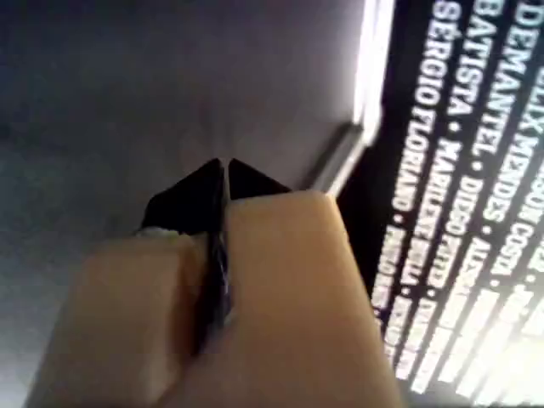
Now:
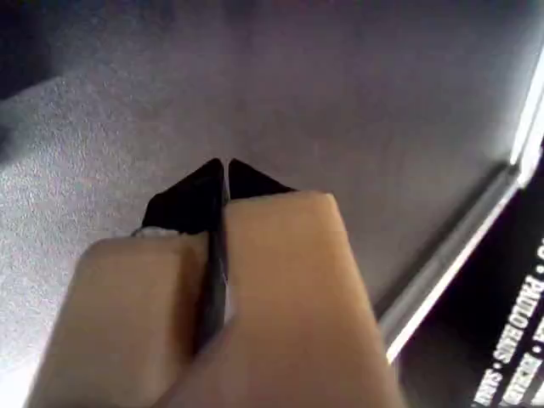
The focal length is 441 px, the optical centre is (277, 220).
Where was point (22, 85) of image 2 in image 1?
out of view
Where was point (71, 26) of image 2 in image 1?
out of view
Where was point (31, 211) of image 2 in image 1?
out of view
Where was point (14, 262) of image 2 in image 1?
out of view
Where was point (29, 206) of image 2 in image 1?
out of view
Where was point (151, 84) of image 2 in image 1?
out of view
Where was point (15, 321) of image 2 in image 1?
out of view
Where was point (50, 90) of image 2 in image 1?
out of view
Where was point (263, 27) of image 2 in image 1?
out of view
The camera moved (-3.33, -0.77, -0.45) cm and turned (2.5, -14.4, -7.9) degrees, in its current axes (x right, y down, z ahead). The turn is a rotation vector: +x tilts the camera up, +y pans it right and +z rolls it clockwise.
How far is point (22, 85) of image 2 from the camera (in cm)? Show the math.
In image 1: out of view, so can't triangulate
Depth ≈ 19.2 cm
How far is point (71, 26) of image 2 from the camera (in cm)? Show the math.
In image 1: out of view, so can't triangulate
Depth ≈ 19.3 cm
